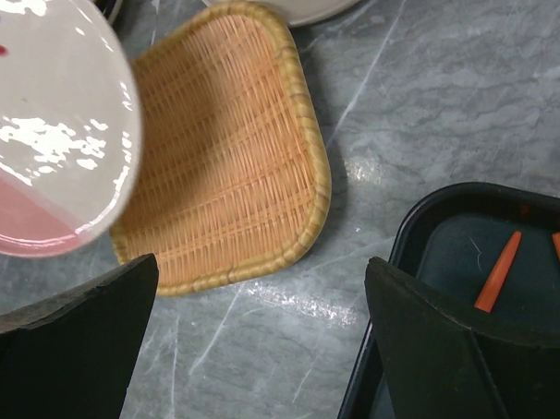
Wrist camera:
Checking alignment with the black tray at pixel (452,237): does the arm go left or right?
Right
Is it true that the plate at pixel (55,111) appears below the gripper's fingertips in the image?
No
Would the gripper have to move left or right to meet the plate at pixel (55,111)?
Left
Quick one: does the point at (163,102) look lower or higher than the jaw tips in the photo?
Higher
